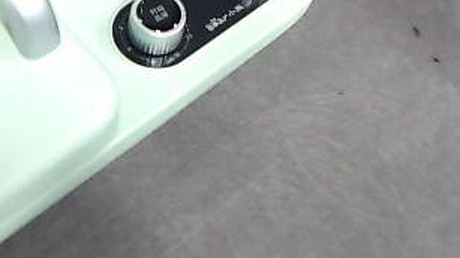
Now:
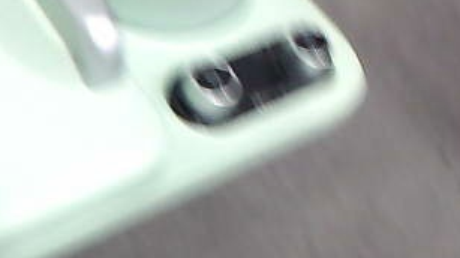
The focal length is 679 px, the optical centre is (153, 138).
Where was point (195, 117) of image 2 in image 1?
[143, 53]
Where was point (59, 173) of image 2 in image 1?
[7, 153]
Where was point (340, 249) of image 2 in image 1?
[314, 150]
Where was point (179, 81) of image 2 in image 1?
[121, 19]
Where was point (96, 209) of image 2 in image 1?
[53, 178]
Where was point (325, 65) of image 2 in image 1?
out of view
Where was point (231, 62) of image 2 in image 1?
out of view
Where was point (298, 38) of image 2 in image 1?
out of view
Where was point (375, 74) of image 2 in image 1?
out of view
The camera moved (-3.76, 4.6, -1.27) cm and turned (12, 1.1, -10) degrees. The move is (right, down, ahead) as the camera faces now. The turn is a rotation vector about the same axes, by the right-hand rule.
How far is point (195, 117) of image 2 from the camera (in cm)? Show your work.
Match in image 1: (143, 53)
Lens distortion: small
Without the rotation = (143, 53) rotated by (-12, -1.1, 10) degrees = (133, 193)
Parallax in y = 193 - 117 = 76 px
Pixels from centre = 193 - 138 = 55 px
Depth = (focal length * move down - pixels from centre * move ahead) / parallax = (679 * 4.6 - 55 * (-1.27)) / 76 = (3123.4 - (-69.85)) / 76 = 3193.25 / 76 = 42.0 cm
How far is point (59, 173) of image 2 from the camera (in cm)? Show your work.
Match in image 1: (7, 153)
Lens distortion: small
Without the rotation = (7, 153) rotated by (-12, -1.1, 10) degrees = (-23, 270)
Parallax in y = 270 - 173 = 97 px
Pixels from centre = 270 - 138 = 132 px
Depth = (focal length * move down - pixels from centre * move ahead) / parallax = (679 * 4.6 - 132 * (-1.27)) / 97 = (3123.4 - (-167.64)) / 97 = 3291.04 / 97 = 33.9 cm
